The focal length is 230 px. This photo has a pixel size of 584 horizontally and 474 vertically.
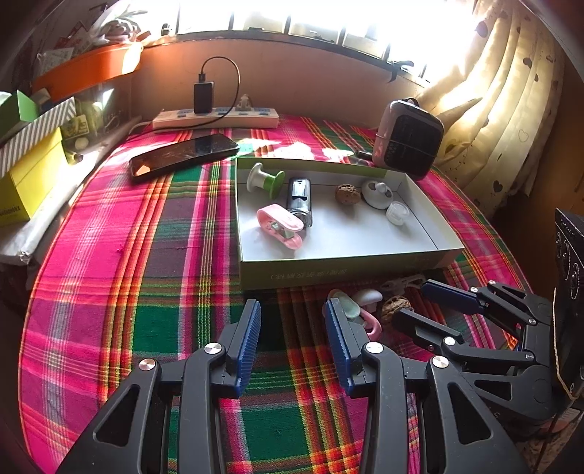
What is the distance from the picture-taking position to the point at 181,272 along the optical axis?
166mm

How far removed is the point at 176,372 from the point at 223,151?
0.288m

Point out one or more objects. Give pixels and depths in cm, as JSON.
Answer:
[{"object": "power strip", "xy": [215, 120], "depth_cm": 35.6}, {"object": "pink clip", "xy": [281, 226], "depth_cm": 19.6}, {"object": "green spool", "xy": [268, 181], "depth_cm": 22.4}, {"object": "walnut", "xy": [348, 194], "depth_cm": 24.0}, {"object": "green-sided white box", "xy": [347, 272], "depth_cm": 17.1}, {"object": "phone", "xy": [183, 155], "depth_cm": 26.3}]

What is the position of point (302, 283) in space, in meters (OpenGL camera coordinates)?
(0.008, -0.027, -0.170)

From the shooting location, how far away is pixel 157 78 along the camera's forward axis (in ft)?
1.200

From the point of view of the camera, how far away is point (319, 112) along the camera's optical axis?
0.520m

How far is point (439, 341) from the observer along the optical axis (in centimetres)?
10.9

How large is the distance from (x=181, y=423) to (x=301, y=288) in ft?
0.462

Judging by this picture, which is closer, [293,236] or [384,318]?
[384,318]

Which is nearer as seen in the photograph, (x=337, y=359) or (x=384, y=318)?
(x=337, y=359)

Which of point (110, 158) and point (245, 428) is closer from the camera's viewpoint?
point (245, 428)

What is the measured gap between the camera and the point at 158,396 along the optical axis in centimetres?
5.4

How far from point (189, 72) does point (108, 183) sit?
0.380 meters

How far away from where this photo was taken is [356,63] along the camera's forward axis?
42.0 centimetres

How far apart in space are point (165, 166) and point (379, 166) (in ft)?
1.085

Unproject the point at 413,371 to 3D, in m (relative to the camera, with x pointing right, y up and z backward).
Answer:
(0.046, -0.046, -0.066)

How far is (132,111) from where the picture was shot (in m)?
0.393

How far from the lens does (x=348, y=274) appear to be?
0.173m
